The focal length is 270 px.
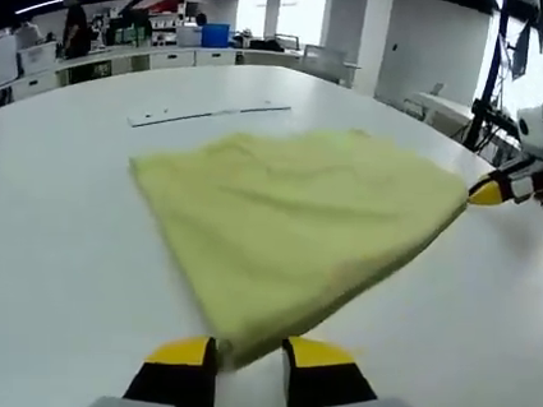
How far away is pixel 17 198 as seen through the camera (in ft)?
0.618

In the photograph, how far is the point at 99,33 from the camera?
3782 mm

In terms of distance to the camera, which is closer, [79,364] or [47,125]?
[79,364]

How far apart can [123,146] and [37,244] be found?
0.183m

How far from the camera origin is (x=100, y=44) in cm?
389.0

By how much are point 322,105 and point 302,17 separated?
17.983 ft

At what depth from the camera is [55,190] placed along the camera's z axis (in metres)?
0.208

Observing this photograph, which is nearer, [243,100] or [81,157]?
[81,157]

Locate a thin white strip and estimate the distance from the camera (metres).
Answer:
[208,115], 0.419 metres

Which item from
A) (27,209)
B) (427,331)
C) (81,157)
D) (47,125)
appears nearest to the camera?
(427,331)

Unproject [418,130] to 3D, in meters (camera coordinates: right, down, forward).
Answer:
(0.356, -0.180, 0.567)

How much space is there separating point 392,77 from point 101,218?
5214 mm

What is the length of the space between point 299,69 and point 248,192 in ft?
9.396

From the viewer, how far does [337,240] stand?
188 millimetres

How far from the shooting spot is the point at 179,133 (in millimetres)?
347

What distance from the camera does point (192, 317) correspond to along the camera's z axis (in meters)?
0.131

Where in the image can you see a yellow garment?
(298, 213)

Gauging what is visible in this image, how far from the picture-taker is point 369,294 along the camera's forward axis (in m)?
0.154

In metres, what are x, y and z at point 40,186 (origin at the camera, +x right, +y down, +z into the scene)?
(-0.245, -0.025, 0.210)
